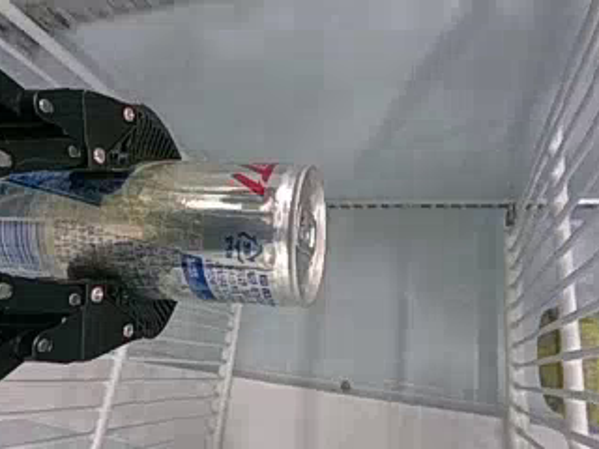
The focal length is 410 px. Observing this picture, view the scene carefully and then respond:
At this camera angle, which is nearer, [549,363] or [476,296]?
[549,363]

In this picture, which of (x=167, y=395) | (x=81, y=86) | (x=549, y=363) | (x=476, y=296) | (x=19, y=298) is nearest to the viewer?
(x=19, y=298)

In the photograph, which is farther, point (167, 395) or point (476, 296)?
point (167, 395)

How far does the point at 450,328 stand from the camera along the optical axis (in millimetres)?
400

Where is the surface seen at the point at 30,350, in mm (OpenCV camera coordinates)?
(-74, 35, 113)

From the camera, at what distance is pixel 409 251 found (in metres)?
0.432

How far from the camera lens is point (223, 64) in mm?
248

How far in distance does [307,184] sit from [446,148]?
7.98 inches

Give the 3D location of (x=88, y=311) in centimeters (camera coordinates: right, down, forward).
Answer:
(-6.5, 2.7, 12.7)

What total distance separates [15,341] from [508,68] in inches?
9.83

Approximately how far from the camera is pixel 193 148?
360 mm

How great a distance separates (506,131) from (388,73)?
0.101 meters

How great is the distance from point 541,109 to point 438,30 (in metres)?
0.096

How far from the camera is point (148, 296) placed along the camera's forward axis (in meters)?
0.152

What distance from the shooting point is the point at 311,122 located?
0.297m

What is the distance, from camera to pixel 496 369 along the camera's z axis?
378mm

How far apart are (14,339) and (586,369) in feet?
0.835

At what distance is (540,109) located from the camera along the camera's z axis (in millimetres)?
247

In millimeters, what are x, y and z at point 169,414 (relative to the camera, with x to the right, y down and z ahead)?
(-136, 200, 429)

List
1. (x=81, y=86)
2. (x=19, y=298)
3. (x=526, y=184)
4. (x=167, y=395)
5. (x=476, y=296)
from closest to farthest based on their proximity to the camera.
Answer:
1. (x=19, y=298)
2. (x=81, y=86)
3. (x=526, y=184)
4. (x=476, y=296)
5. (x=167, y=395)

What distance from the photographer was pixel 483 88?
0.778 ft

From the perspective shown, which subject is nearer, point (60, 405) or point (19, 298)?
point (19, 298)

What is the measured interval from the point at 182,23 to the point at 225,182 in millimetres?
131
